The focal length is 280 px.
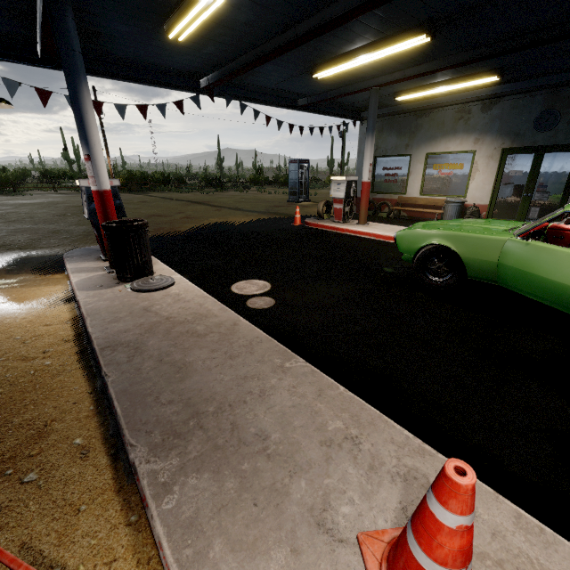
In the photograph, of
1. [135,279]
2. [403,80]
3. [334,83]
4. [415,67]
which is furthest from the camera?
[334,83]

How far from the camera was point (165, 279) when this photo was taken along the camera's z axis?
177 inches

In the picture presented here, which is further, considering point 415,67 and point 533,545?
point 415,67

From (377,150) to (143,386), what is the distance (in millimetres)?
13271

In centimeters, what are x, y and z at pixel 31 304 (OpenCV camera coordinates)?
(-382, 29, 429)

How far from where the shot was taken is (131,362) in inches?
103

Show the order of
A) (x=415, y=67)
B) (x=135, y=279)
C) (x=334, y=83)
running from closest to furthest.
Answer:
(x=135, y=279), (x=415, y=67), (x=334, y=83)

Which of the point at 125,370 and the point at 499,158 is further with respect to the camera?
the point at 499,158

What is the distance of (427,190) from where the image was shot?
1130 cm

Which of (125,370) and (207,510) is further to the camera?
(125,370)

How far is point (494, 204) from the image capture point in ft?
32.0

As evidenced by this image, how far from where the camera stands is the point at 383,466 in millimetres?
1663

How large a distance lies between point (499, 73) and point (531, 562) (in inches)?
396

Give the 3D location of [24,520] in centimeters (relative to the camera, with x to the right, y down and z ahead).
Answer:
(-142, 128, 155)

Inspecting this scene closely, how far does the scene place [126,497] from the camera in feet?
5.55

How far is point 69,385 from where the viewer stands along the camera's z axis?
2617 millimetres

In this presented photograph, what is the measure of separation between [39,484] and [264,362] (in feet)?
5.40

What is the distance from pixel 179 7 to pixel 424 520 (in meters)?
6.69

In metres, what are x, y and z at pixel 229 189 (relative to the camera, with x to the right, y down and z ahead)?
(-6.63, -11.40, 33.94)

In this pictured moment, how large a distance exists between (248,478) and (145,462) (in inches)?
24.7

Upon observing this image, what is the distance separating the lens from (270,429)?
1.91 metres

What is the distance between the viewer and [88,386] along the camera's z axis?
102 inches

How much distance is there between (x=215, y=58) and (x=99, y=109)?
306cm
